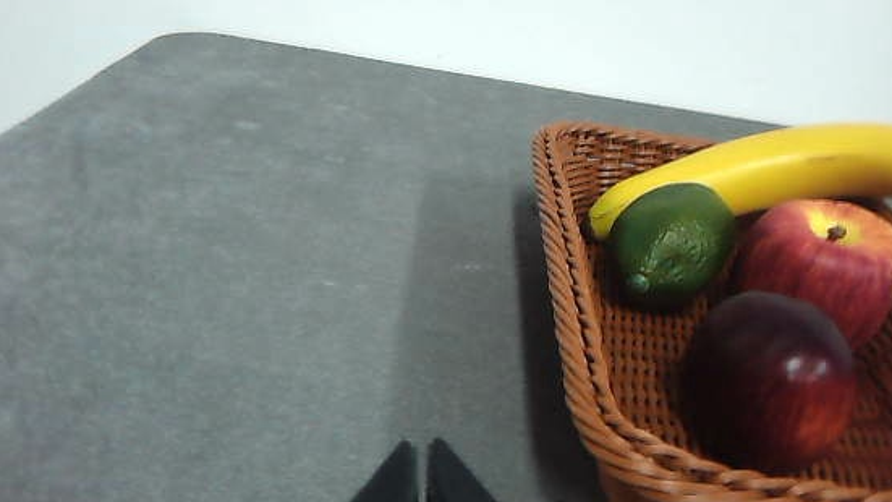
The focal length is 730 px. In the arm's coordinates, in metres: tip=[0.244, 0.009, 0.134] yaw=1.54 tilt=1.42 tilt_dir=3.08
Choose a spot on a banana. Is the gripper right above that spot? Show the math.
Banana: pixel (776, 165)
Going straight down, the gripper lands: below the image
Error right in the image ≈ 0.197 m
Error up in the image ≈ 0.288 m
Image right, in the arm's axes = (cos(yaw), sin(yaw)) = (cos(1.54), sin(1.54)) = (0.031, 1.000)
Image up, in the arm's axes = (-sin(yaw), cos(yaw)) = (-1.000, 0.031)
Move = error right × image right + error up × image up = 0.197 × (0.031, 1.000) + 0.288 × (-1.000, 0.031) = (-0.282, 0.206) m
New position = tip + move = (0.244, 0.009) + (-0.282, 0.206) = (-0.038, 0.215) m
Length of the move = √((-0.282)² + 0.206²) = 0.349 m
Lined up (within 0.02 m)? 0.349 ≥ 0.02, so no
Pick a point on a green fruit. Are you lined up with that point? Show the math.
Green fruit: pixel (671, 240)
Going straight down, the gripper lands: below the image
Error right in the image ≈ 0.124 m
Error up in the image ≈ 0.219 m
Image right, in the arm's axes = (cos(yaw), sin(yaw)) = (cos(1.54), sin(1.54)) = (0.031, 1.000)
Image up, in the arm's axes = (-sin(yaw), cos(yaw)) = (-1.000, 0.031)
Move = error right × image right + error up × image up = 0.124 × (0.031, 1.000) + 0.219 × (-1.000, 0.031) = (-0.215, 0.131) m
New position = tip + move = (0.244, 0.009) + (-0.215, 0.131) = (0.029, 0.140) m
Length of the move = √((-0.215)² + 0.131²) = 0.252 m
Lined up (within 0.02 m)? 0.252 ≥ 0.02, so no
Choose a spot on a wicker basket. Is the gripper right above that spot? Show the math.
Wicker basket: pixel (573, 287)
Going straight down, the gripper lands: below the image
Error right in the image ≈ 0.065 m
Error up in the image ≈ 0.155 m
Image right, in the arm's axes = (cos(yaw), sin(yaw)) = (cos(1.54), sin(1.54)) = (0.031, 1.000)
Image up, in the arm's axes = (-sin(yaw), cos(yaw)) = (-1.000, 0.031)
Move = error right × image right + error up × image up = 0.065 × (0.031, 1.000) + 0.155 × (-1.000, 0.031) = (-0.153, 0.070) m
New position = tip + move = (0.244, 0.009) + (-0.153, 0.070) = (0.091, 0.079) m
Length of the move = √((-0.153)² + 0.070²) = 0.168 m
Lined up (within 0.02 m)? 0.168 ≥ 0.02, so no
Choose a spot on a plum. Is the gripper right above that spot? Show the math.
Plum: pixel (771, 379)
Going straight down, the gripper lands: below the image
Error right in the image ≈ 0.131 m
Error up in the image ≈ 0.118 m
Image right, in the arm's axes = (cos(yaw), sin(yaw)) = (cos(1.54), sin(1.54)) = (0.031, 1.000)
Image up, in the arm's axes = (-sin(yaw), cos(yaw)) = (-1.000, 0.031)
Move = error right × image right + error up × image up = 0.131 × (0.031, 1.000) + 0.118 × (-1.000, 0.031) = (-0.114, 0.135) m
New position = tip + move = (0.244, 0.009) + (-0.114, 0.135) = (0.130, 0.144) m
Length of the move = √((-0.114)² + 0.135²) = 0.177 m
Lined up (within 0.02 m)? 0.177 ≥ 0.02, so no
